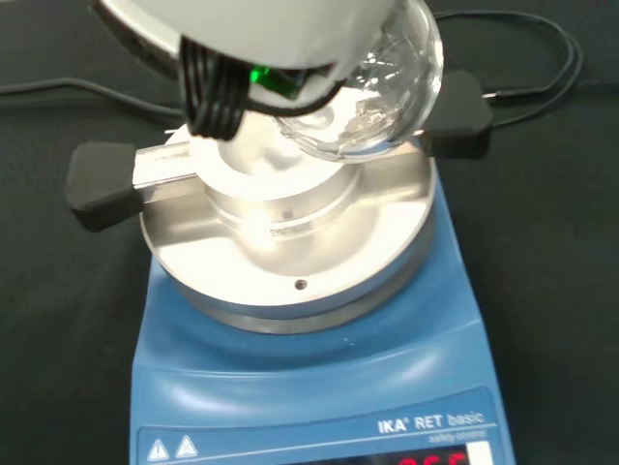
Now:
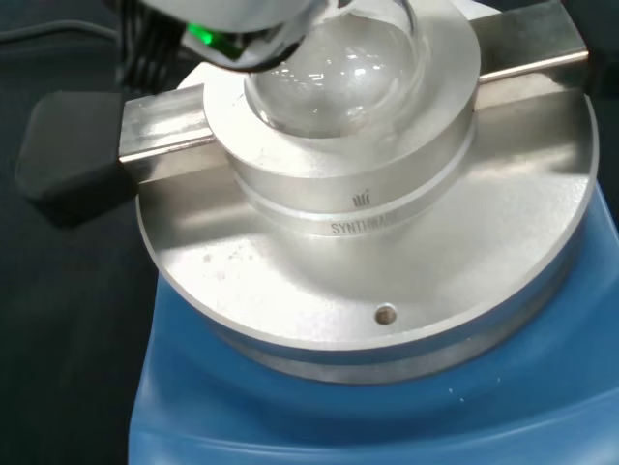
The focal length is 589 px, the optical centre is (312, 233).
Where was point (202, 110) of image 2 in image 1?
[188, 157]
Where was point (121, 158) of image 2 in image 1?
[135, 186]
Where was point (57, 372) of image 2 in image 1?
[65, 348]
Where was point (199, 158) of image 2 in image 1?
[185, 187]
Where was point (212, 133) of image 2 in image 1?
[194, 171]
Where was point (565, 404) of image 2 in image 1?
[411, 342]
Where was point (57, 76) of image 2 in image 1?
[59, 123]
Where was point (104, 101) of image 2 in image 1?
[122, 149]
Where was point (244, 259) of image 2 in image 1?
[212, 251]
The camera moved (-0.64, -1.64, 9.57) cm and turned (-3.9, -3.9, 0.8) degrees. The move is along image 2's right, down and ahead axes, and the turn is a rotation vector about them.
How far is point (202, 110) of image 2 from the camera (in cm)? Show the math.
Same point in image 1: (188, 157)
Lens distortion: small
Corrected for the turn = (188, 157) rotated by (3.9, 3.9, -0.8) degrees = (227, 118)
Shift in x = 227 - 202 = 25 px
Pixels from centre = 227 - 312 = -85 px
Depth = (focal length · move right - pixels from centre · move ahead) / shift = (589 · (-0.64) - (-85) · 9.57) / 25 = (-376.96 - (-813.45)) / 25 = 436.49 / 25 = 17.5 cm
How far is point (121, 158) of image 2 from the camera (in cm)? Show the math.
Same point in image 1: (135, 186)
Lens distortion: small
Corrected for the turn = (135, 186) rotated by (3.9, 3.9, -0.8) degrees = (176, 149)
Shift in x = 176 - 121 = 55 px
Pixels from centre = 176 - 312 = -136 px
Depth = (focal length · move right - pixels from centre · move ahead) / shift = (589 · (-0.64) - (-136) · 9.57) / 55 = (-376.96 - (-1301.52)) / 55 = 924.56 / 55 = 16.8 cm
